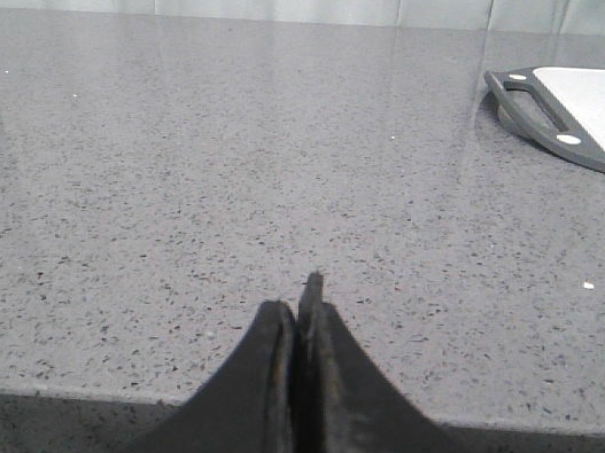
Answer this for the image: the surface at (365,220) closer to the camera than the surface at (163,357)? Answer yes or no.

no

Between the surface at (572,150) and the surface at (419,358), which is nearer the lens?

the surface at (419,358)

Measure the surface at (183,166) to the surface at (365,220), straight line.

about 121 millimetres

